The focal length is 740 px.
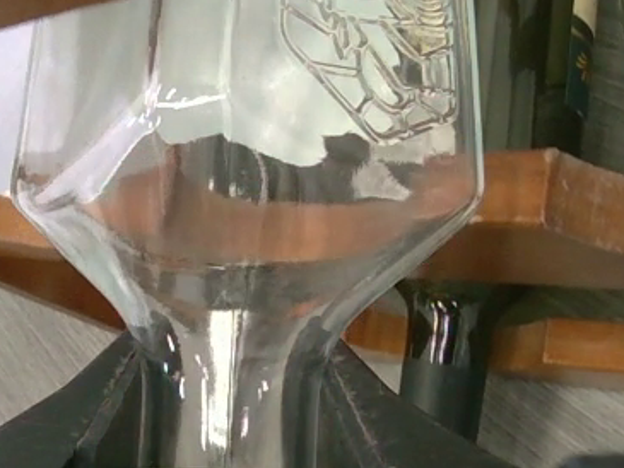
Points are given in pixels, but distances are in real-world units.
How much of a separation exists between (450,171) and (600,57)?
0.627 ft

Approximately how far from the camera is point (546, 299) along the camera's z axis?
0.259 m

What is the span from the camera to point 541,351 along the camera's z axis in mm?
241

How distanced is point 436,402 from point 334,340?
0.134 metres

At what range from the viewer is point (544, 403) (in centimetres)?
27.1

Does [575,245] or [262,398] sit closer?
[262,398]

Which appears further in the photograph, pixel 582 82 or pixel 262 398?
pixel 582 82

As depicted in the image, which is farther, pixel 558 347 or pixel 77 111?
pixel 558 347

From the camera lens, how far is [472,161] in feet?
0.405

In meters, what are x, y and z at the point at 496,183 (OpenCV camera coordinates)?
(0.034, -0.009, 0.141)

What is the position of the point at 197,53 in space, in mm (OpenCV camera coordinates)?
(-17, -26, 109)

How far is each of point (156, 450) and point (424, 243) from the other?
53 mm

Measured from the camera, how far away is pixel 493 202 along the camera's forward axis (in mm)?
141

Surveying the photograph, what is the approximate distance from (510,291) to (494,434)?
0.186ft

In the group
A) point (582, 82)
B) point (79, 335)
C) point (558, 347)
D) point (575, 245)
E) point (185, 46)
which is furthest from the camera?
point (79, 335)

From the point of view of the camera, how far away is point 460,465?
3.20 inches

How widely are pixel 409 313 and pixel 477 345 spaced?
0.086 ft

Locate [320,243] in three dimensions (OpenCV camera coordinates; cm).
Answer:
(0.1, 0.2, 11.3)

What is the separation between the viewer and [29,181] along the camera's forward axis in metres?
0.121

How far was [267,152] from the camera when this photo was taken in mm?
110

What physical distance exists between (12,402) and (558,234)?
1.166ft

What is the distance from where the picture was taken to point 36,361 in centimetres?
40.8

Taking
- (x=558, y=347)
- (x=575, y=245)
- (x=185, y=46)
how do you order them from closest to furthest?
(x=185, y=46), (x=575, y=245), (x=558, y=347)
